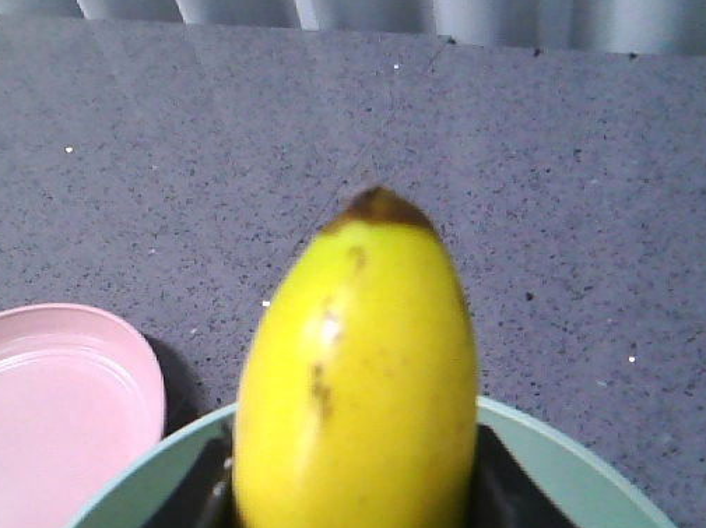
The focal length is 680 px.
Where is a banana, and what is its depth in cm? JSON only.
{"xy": [358, 415], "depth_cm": 8.9}
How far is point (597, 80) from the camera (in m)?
0.457
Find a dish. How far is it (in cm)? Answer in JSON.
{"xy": [593, 495], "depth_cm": 18.6}
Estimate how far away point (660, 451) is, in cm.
28.1
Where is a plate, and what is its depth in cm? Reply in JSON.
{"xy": [3, 425], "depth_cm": 36.8}
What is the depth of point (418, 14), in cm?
54.9
